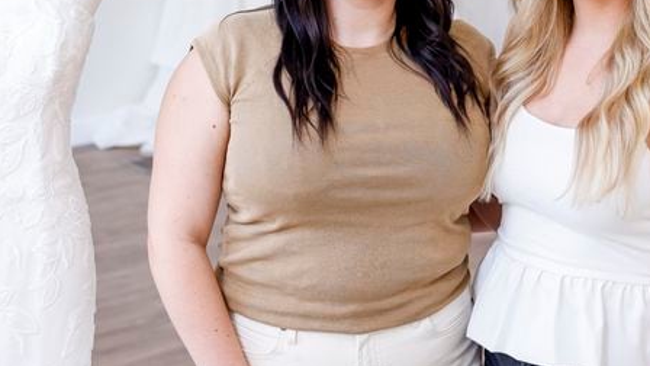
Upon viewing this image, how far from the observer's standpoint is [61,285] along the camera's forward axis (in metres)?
2.09

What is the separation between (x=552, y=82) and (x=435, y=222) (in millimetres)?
243

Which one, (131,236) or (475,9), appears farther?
(475,9)

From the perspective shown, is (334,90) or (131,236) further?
(131,236)

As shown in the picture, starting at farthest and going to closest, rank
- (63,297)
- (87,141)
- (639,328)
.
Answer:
(87,141), (63,297), (639,328)

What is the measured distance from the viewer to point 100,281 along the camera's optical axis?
4.39 metres

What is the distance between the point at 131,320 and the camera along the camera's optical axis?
4.09 metres

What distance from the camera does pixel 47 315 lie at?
6.86ft

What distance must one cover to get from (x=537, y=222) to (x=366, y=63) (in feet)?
1.01

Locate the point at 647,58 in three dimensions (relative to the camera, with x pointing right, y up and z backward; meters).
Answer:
(0.40, 0.15, -1.62)

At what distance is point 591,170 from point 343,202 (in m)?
0.32

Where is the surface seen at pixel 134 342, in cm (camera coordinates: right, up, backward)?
(-55, -46, -392)

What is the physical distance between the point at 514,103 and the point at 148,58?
4.77 meters

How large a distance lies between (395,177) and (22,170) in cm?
64

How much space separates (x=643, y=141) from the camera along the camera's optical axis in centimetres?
161

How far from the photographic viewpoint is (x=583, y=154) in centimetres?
164

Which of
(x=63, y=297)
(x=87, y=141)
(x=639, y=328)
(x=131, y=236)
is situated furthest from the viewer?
(x=87, y=141)

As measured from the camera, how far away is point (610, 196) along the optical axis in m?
1.62

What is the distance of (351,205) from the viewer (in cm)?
171

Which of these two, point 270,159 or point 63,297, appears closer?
point 270,159

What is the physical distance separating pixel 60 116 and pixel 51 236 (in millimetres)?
184

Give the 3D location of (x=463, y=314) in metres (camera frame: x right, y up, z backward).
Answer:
(0.19, -0.18, -1.82)

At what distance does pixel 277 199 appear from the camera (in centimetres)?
170
